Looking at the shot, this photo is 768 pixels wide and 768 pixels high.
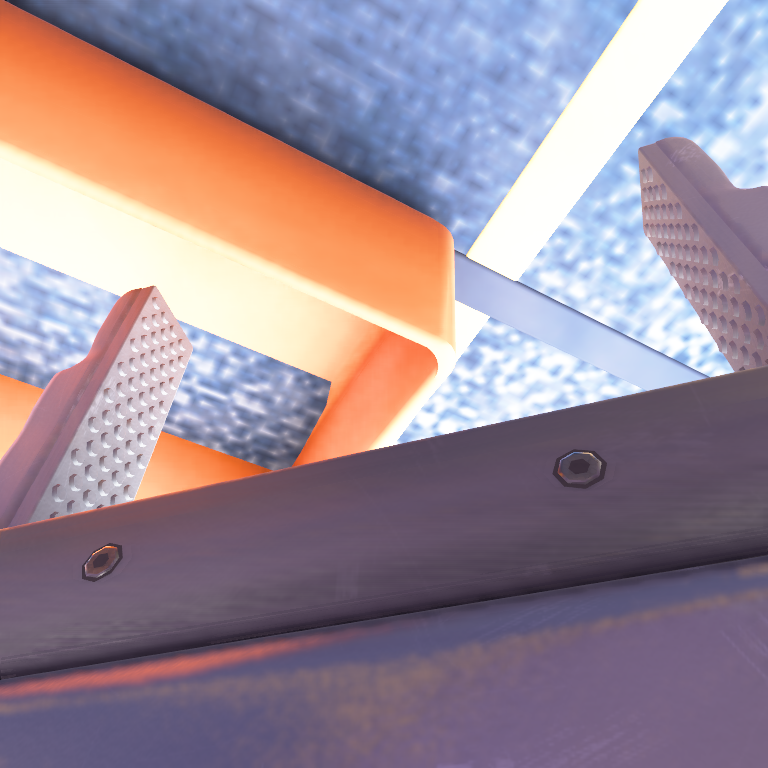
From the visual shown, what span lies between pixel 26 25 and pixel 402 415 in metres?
0.117

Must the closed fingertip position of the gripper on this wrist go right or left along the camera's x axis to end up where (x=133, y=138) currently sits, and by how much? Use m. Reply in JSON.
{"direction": "left", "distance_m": 0.052}

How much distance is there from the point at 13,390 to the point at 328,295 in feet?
0.449

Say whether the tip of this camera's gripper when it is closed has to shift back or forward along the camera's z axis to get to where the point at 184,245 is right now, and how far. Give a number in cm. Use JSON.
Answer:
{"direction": "forward", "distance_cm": 2.9}

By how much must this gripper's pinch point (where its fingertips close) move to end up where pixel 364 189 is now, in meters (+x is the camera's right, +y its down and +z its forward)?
(-0.007, -0.019, 0.012)

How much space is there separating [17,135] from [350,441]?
106 millimetres

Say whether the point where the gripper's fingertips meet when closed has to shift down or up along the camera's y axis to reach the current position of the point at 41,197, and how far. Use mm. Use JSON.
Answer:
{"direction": "up", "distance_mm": 20}

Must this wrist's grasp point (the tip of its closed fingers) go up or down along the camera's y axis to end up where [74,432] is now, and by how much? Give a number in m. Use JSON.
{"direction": "down", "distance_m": 0.038}

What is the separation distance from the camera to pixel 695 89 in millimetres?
159

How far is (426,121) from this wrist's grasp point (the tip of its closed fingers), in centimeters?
3.8

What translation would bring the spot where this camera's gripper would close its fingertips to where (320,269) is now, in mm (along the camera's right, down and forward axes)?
(-15, 6, -17)

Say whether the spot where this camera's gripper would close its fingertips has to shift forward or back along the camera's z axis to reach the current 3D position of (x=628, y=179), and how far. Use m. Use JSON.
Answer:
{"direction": "forward", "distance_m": 0.020}

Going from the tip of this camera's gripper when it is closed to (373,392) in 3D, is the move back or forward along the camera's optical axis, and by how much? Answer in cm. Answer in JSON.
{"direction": "forward", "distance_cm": 3.0}

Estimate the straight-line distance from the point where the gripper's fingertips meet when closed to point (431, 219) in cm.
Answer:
2.5

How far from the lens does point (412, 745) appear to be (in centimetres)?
4.6

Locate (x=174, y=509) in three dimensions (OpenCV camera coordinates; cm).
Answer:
(-2.3, 1.4, 7.4)

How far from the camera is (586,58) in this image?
15.5 centimetres

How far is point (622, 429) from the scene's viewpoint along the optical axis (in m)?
0.063

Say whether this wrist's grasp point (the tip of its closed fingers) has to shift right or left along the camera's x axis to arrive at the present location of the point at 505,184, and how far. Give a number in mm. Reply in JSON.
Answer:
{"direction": "right", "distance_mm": 30}

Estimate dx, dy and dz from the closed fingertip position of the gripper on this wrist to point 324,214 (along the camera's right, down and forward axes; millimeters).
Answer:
(-15, -9, -4)
